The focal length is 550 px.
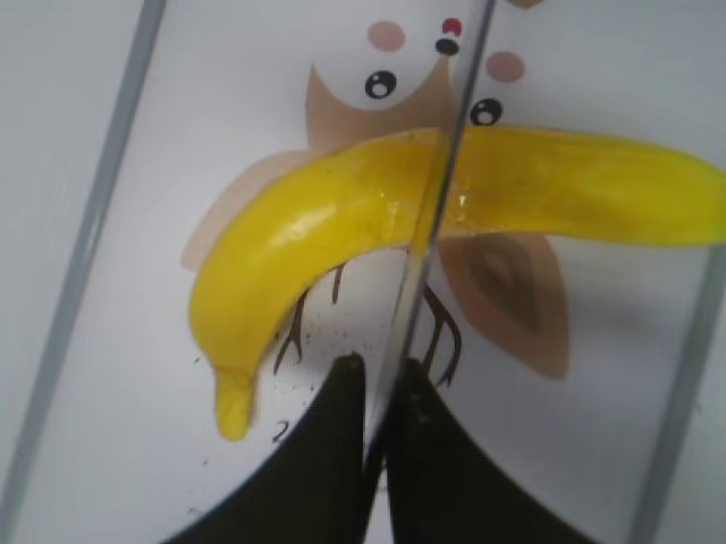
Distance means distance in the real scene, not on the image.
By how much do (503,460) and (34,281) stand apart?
0.576 ft

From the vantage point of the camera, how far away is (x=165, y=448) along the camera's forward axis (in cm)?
19.6

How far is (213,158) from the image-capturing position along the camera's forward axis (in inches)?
7.63

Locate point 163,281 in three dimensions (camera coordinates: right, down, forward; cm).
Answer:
(-7.1, 0.9, 19.5)

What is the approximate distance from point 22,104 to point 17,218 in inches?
1.58

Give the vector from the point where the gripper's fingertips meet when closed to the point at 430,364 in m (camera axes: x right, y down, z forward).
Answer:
(0.020, 0.005, 0.071)

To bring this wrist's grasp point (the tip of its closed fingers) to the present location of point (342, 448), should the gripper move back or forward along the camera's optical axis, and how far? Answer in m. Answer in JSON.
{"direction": "back", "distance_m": 0.037}

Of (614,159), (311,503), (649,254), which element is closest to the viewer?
(311,503)

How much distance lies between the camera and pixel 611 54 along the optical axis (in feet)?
0.621

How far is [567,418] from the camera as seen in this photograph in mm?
190

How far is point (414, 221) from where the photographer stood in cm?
16.0

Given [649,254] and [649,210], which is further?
[649,254]

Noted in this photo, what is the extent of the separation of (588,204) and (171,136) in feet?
0.453

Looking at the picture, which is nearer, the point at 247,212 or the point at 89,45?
the point at 247,212

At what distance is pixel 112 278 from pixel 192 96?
0.069 meters

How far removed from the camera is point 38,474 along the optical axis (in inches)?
7.81

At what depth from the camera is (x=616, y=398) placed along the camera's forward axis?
18.9cm

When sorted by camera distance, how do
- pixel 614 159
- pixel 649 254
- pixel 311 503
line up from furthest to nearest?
1. pixel 649 254
2. pixel 614 159
3. pixel 311 503

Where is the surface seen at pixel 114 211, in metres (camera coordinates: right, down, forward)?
(-0.088, -0.016, 0.196)

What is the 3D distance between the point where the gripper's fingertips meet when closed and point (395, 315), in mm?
73

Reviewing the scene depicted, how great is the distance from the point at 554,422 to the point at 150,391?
0.458 feet

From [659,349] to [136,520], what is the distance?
0.621 feet

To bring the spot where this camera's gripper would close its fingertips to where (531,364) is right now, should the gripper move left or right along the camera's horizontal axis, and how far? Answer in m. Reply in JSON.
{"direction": "right", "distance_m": 0.054}

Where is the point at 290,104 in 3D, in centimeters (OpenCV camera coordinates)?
(-2.6, -5.2, 19.2)

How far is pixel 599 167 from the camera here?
6.22 inches

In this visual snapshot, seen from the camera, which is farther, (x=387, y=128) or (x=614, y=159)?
(x=387, y=128)

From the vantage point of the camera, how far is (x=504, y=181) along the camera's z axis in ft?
0.517
